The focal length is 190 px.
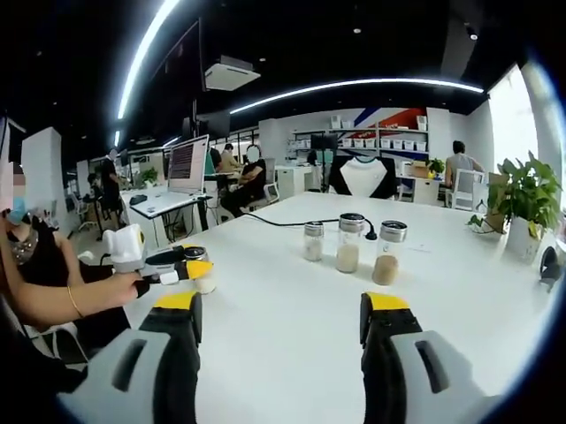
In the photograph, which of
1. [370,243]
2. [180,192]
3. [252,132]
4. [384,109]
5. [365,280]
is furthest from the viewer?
[252,132]

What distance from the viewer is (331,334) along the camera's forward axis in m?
0.225

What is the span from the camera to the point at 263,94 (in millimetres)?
3991

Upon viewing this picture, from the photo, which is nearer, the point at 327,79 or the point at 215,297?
the point at 215,297

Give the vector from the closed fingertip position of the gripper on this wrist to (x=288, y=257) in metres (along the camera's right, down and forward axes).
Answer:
(0.010, 0.062, 0.333)

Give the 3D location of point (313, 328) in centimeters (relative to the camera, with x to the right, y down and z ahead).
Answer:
(5.1, 18.0, 24.2)

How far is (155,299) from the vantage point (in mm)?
289

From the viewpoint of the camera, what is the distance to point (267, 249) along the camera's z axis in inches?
19.90

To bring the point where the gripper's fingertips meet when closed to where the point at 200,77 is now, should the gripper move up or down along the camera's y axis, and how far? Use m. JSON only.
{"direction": "up", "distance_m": 0.490}

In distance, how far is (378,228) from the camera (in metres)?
0.588

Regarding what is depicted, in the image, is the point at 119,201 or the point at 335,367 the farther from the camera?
the point at 119,201

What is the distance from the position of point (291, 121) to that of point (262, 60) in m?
3.397

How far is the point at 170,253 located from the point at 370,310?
0.349m

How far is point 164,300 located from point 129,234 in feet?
0.725

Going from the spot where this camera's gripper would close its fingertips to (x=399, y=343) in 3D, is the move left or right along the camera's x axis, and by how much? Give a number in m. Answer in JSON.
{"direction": "right", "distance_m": 0.037}

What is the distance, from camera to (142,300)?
0.276 meters

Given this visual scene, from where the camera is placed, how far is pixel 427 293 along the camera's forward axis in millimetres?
255

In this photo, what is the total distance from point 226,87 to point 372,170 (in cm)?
320.5

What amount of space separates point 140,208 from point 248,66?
296.7 cm

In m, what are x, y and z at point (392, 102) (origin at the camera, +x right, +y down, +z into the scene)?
(2.940, -2.871, 3.627)

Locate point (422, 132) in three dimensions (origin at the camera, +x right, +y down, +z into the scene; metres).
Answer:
(3.461, -1.930, 3.261)

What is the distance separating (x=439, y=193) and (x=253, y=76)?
351.9 cm

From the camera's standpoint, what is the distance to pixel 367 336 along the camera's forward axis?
0.241 ft

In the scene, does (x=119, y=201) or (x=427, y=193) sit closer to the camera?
(x=427, y=193)

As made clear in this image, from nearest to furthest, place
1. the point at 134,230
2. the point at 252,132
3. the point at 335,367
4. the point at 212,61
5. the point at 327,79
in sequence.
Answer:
the point at 335,367
the point at 134,230
the point at 212,61
the point at 327,79
the point at 252,132

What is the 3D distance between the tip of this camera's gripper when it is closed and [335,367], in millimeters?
162

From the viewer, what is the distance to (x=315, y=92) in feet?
13.950
